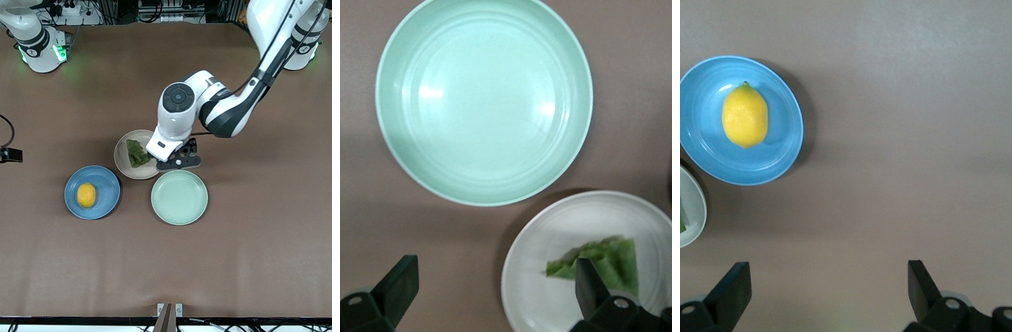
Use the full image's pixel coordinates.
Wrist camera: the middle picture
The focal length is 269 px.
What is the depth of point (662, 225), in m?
0.28
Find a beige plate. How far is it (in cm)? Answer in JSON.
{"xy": [553, 303], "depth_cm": 29.8}
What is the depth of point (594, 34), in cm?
26.7
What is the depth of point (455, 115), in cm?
26.4
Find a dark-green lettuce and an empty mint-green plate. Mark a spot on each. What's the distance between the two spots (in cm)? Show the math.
Dark-green lettuce: pixel (610, 261), depth ≈ 27.5 cm
Empty mint-green plate: pixel (484, 100), depth ≈ 26.4 cm
Gap across the image ≈ 20.7 cm
Depth gap = 27.5 - 26.4 = 1.1 cm
Distance = sqrt(gap across the image^2 + depth gap^2) = sqrt(20.7^2 + 1.1^2) = 20.7 cm
